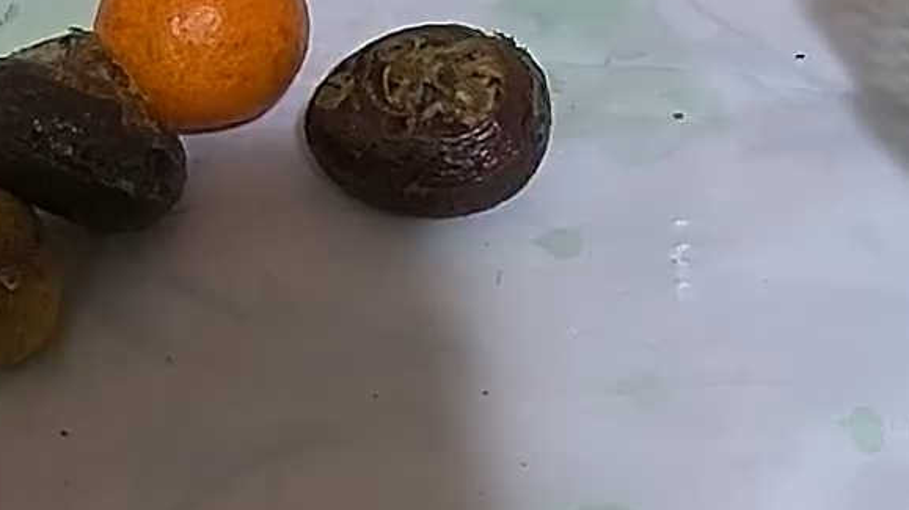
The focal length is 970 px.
Which way should the wrist camera pan, right or left, to bring the mandarin seen at (203, 33) to the middle of the image? left
Approaching the mandarin seen at (203, 33) to sweep it apart from the dark round fruit seen at (427, 120): come at it from the left or right, in camera terms? right
